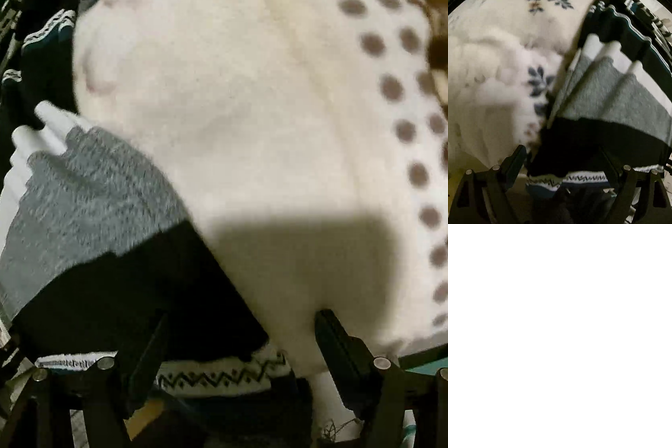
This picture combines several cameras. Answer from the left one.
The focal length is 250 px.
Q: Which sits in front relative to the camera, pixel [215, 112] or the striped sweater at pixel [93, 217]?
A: Pixel [215, 112].
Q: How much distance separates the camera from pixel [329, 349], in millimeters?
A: 90 millimeters.
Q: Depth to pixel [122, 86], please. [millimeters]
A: 119 millimeters.
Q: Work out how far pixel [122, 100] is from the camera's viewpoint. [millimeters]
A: 121 millimeters.
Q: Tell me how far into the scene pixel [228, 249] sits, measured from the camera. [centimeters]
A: 12 centimeters.
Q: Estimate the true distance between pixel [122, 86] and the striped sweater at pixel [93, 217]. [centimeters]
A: 8 centimeters.
